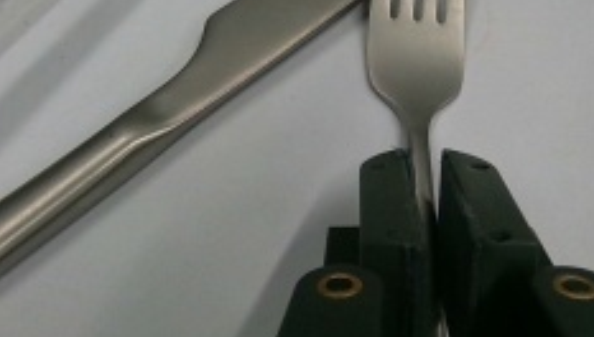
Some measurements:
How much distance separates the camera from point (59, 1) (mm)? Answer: 144
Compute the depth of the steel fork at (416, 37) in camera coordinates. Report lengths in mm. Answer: 133
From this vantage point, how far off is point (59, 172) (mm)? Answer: 116
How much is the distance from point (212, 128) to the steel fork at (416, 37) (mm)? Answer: 54
